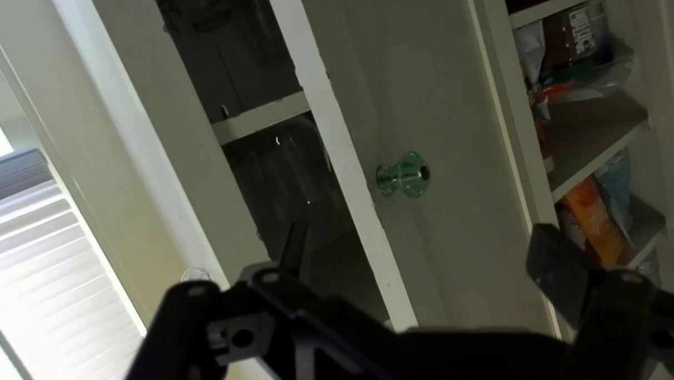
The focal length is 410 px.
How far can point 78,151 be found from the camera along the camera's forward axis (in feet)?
1.84

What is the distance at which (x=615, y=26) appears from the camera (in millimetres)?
778

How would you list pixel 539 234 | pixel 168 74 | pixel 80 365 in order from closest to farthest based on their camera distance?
1. pixel 539 234
2. pixel 168 74
3. pixel 80 365

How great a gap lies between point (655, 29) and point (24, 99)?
1.01m

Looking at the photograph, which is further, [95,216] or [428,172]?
[95,216]

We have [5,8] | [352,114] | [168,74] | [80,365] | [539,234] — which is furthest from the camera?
[80,365]

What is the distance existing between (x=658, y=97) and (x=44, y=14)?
1006 millimetres

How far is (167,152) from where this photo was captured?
1.118 ft

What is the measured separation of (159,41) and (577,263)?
1.103ft

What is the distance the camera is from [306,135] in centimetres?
54.9

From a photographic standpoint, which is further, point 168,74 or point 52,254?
point 52,254

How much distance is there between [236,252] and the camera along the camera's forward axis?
1.220 ft

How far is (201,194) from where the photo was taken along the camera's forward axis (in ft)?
1.17

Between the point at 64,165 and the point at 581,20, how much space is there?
85.6 cm

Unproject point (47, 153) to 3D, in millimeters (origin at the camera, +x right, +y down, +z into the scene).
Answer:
(-391, -49, 556)

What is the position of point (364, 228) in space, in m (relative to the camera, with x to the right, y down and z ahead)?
(0.018, 0.025, 0.266)

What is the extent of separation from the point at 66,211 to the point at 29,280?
0.10m

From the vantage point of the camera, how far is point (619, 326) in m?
0.09

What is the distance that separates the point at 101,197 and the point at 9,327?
20.0cm

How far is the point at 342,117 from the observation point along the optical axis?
241 mm

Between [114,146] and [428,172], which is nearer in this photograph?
[428,172]

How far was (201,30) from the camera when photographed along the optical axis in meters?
0.65

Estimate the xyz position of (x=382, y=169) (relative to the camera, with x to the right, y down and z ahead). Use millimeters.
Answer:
(29, -13, 262)
